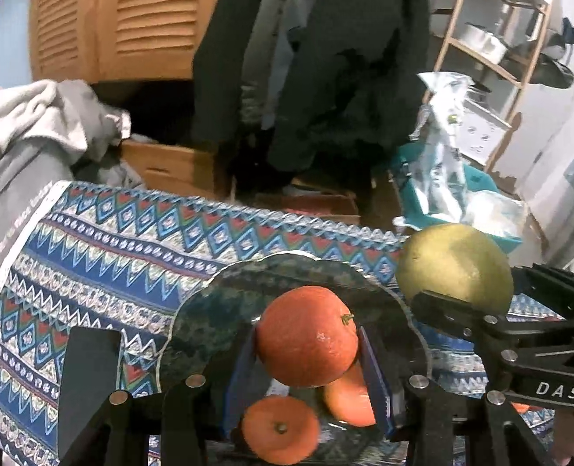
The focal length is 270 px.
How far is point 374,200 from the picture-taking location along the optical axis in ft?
2.17

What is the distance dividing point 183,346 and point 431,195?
0.56 metres

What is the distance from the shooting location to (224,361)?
0.08 meters

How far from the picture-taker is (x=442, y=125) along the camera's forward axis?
42.5 centimetres

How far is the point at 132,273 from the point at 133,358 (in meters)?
0.10

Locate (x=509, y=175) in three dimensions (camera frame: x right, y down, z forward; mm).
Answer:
(1557, -461, 1404)

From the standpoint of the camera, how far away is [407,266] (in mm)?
142

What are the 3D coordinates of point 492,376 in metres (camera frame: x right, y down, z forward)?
(0.079, 0.054, 0.071)

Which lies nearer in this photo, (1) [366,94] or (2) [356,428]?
(2) [356,428]

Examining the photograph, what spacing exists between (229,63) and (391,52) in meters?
0.31

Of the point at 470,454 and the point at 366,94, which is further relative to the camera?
the point at 366,94

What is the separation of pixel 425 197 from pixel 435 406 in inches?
22.89

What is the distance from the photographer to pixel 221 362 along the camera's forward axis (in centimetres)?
8.2

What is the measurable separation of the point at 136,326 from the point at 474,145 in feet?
2.92

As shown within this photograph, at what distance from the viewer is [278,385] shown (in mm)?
233

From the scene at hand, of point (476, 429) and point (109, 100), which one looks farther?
point (109, 100)

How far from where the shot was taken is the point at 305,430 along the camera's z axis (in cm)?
17.1

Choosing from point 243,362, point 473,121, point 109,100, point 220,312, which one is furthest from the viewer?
point 109,100

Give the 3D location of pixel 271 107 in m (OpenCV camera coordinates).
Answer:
(-0.033, -0.239, 0.473)

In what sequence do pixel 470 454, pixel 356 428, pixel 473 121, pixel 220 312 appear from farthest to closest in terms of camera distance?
1. pixel 473 121
2. pixel 220 312
3. pixel 356 428
4. pixel 470 454

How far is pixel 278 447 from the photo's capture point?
15.6cm

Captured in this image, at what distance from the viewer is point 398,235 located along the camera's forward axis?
1.195 ft

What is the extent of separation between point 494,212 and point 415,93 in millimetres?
345
